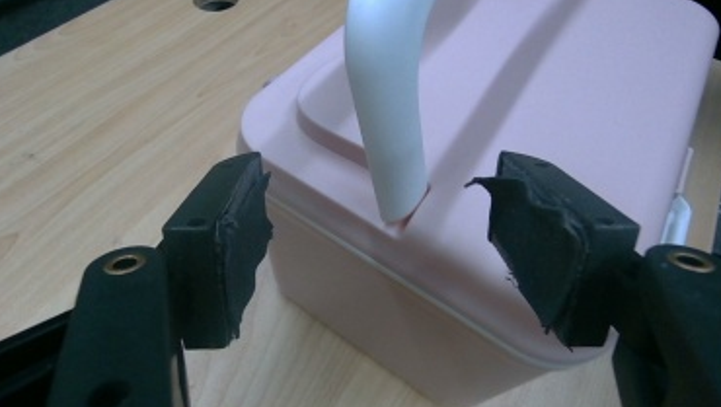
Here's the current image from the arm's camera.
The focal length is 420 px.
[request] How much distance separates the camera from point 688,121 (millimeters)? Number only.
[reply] 192
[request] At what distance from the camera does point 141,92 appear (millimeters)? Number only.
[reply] 369
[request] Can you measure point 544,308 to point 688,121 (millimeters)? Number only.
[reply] 160
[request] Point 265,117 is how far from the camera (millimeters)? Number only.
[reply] 174
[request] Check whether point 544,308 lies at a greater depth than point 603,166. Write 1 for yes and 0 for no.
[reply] 0
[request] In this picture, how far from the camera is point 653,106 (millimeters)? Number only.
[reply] 192
